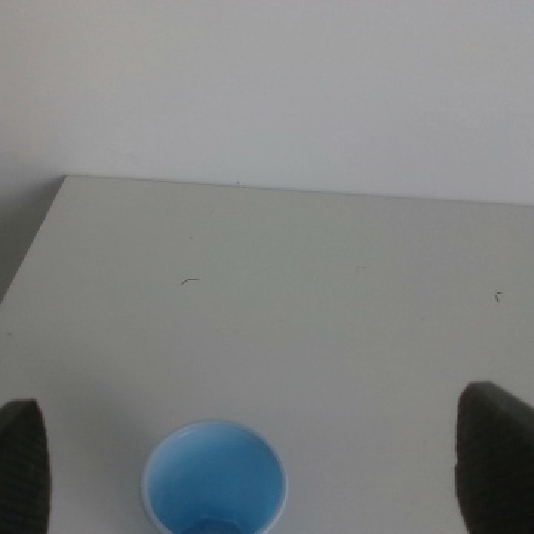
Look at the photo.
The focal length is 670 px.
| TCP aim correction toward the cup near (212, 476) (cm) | 1.8 left, 17.3 down |
